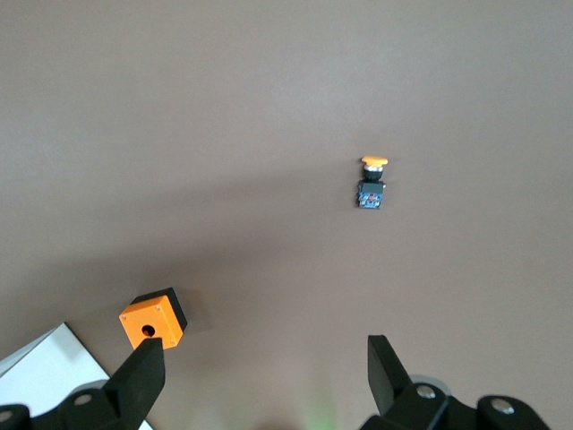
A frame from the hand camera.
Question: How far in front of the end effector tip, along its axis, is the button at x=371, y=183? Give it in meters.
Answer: I'd say 0.379 m.

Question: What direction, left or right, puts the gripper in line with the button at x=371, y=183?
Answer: Hmm, right.

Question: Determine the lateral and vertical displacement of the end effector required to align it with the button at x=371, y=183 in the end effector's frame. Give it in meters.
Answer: It's 0.141 m to the right and 0.067 m up.

